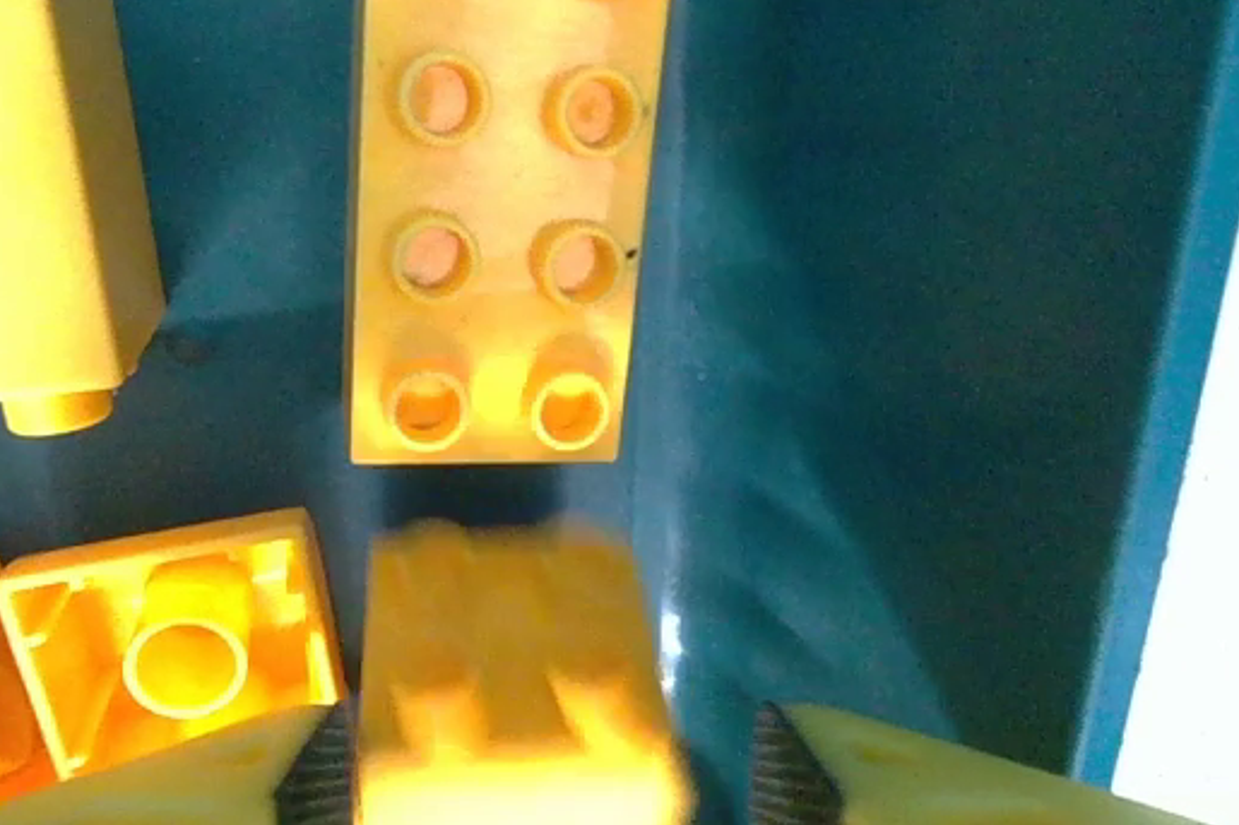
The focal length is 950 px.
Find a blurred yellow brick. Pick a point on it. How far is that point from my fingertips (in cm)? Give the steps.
Where the fingertips would meet: at (554, 751), depth: about 9.3 cm
Blurred yellow brick: at (518, 742), depth: about 8.5 cm
Forward = object depth - fingertip depth = 8.5 - 9.3 = -0.8 cm
Right of the fingertips: about -0.3 cm
Down from the fingertips: about -0.4 cm
Distance = sqrt(forward^2 + right^2 + down^2) = sqrt((-0.8)^2 + (-0.3)^2 + (-0.4)^2) = 0.9 cm
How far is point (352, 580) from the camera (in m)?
0.130
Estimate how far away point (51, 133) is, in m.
0.078
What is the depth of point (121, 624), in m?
0.107
